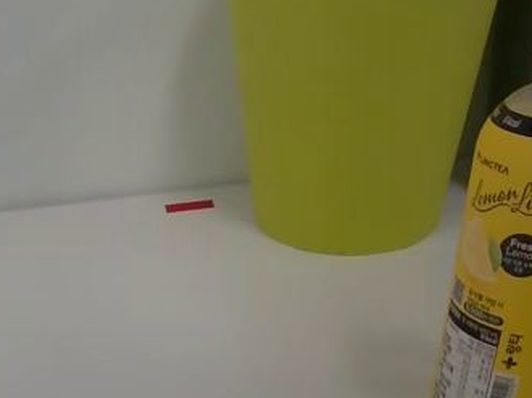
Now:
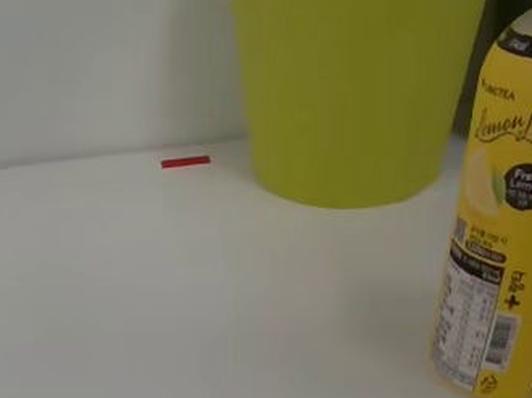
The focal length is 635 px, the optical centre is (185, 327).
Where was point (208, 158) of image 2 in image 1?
[212, 203]
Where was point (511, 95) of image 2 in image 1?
[505, 170]
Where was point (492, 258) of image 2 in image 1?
[490, 321]
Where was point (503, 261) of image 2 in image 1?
[500, 324]
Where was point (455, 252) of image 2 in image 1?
[454, 312]
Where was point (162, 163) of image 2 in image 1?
[165, 207]
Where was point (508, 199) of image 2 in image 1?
[504, 266]
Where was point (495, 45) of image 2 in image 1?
[489, 121]
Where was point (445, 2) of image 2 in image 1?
[443, 62]
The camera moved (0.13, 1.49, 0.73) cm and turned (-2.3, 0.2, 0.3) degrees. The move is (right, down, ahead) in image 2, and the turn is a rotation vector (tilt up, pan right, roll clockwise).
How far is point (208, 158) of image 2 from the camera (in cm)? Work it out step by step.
Match in image 1: (212, 203)
Lens distortion: small
With the camera's turn undone = (212, 203) rotated by (2.3, -0.2, -0.3) degrees = (209, 176)
Parallax in y = 176 − 158 = 18 px
Pixels from centre = 176 − 327 = -151 px
Depth = (focal length × move down − pixels from centre × move ahead) ÷ parallax = (635 × 1.49 − (-151) × 0.73) ÷ 18 = (946.15 − (-110.23)) ÷ 18 = 1056.38 ÷ 18 = 58.7 cm
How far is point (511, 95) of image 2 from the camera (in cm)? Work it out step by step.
Match in image 1: (505, 170)
Lens distortion: small
With the camera's turn undone = (505, 170) rotated by (2.3, -0.2, -0.3) degrees = (505, 141)
Parallax in y = 141 − 95 = 46 px
Pixels from centre = 141 − 327 = -186 px
Depth = (focal length × move down − pixels from centre × move ahead) ÷ parallax = (635 × 1.49 − (-186) × 0.73) ÷ 46 = (946.15 − (-135.78)) ÷ 46 = 1081.93 ÷ 46 = 23.5 cm
